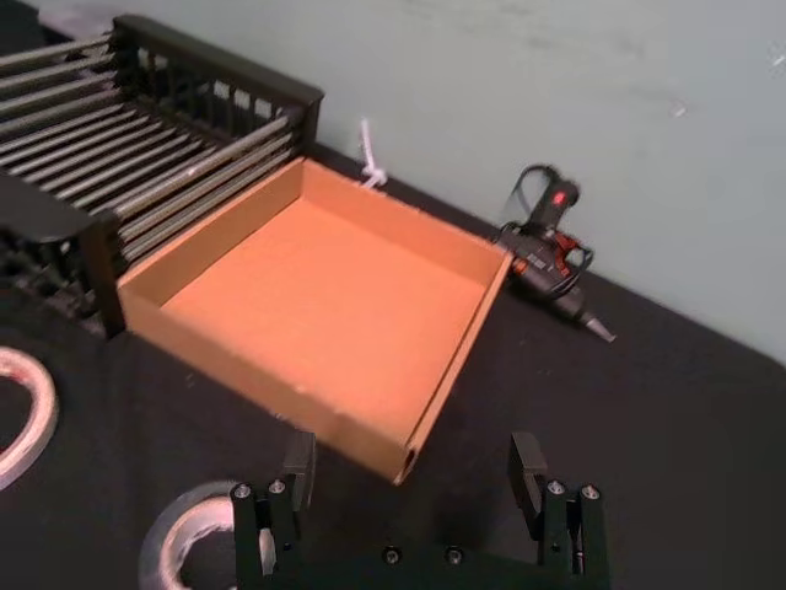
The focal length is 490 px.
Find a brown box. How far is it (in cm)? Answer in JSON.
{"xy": [323, 298], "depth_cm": 35.7}
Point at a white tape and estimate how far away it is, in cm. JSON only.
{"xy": [20, 368], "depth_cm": 26.3}
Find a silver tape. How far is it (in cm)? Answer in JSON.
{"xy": [200, 513], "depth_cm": 22.9}
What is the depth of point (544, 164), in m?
0.441
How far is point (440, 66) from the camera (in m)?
0.432
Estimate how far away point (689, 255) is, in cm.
43.0
